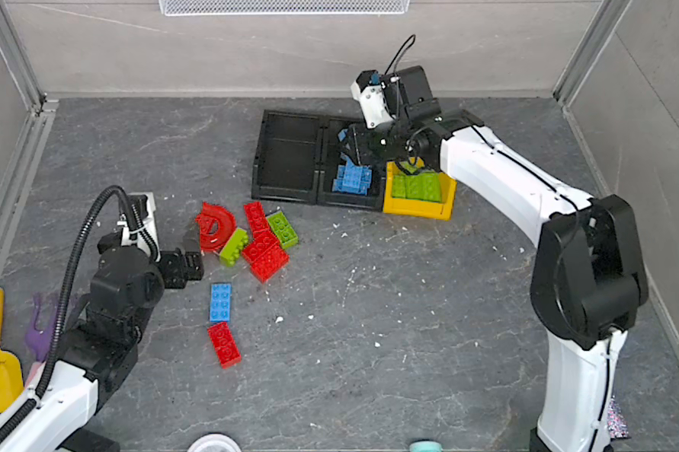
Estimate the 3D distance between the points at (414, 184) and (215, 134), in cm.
41.9
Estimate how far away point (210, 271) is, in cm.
96.5
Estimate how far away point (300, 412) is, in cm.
81.8
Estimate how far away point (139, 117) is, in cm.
119.6
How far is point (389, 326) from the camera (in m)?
0.905
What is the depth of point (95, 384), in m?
0.578
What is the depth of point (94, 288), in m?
0.613
